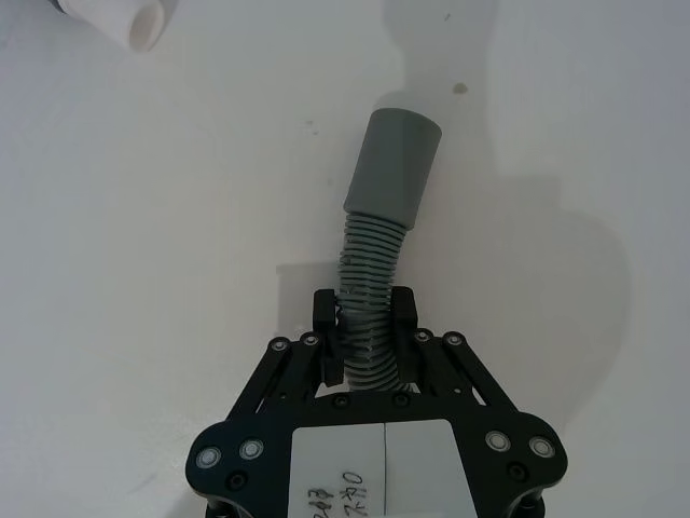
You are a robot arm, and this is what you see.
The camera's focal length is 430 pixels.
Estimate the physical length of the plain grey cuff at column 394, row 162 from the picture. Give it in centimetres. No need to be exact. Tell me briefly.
End to end, the plain grey cuff at column 394, row 162 spans about 4 centimeters.
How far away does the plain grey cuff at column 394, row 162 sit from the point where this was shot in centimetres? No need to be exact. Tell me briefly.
The plain grey cuff at column 394, row 162 appears at a camera distance of 14 centimeters.
